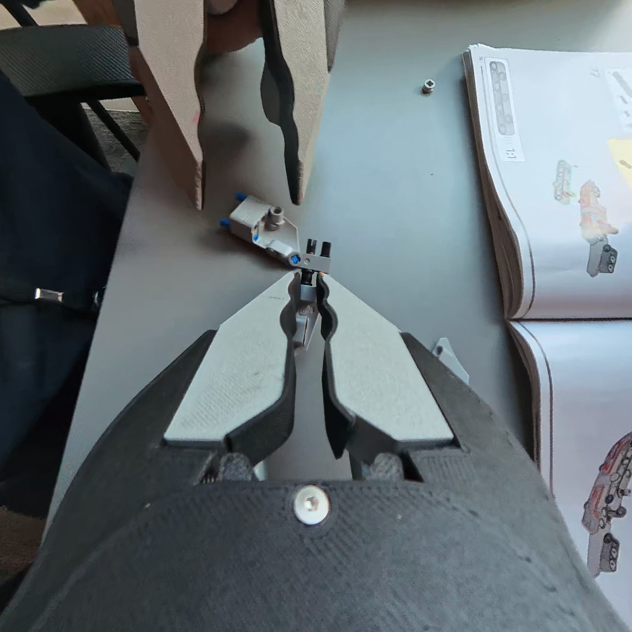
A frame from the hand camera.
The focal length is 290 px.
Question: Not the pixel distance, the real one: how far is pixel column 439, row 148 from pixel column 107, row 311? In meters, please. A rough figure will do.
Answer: 0.23 m

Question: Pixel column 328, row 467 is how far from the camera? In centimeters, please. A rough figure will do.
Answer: 15 cm

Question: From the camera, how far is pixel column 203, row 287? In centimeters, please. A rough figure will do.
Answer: 17 cm

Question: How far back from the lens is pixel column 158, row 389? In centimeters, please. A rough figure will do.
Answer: 8 cm

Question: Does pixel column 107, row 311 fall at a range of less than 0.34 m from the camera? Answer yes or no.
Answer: Yes

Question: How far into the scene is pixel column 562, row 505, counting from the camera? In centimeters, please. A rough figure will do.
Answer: 15 cm

